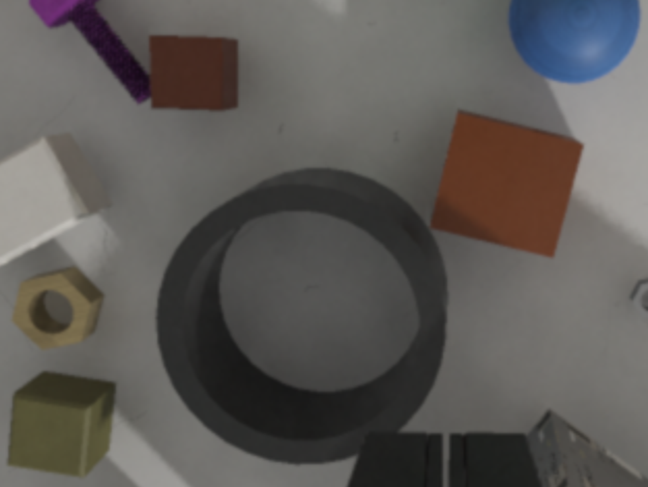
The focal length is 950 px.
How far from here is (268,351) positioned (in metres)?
0.362

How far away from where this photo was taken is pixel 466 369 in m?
0.353

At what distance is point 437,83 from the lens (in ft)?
1.099

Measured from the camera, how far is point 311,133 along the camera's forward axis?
0.345 meters

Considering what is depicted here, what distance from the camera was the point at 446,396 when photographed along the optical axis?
1.167 ft

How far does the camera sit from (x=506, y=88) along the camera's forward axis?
33.2 cm

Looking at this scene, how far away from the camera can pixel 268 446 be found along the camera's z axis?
12.49 inches

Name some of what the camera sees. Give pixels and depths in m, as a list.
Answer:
- bolt (79, 9): 0.332 m
- block (506, 183): 0.310 m
- ball (574, 15): 0.283 m
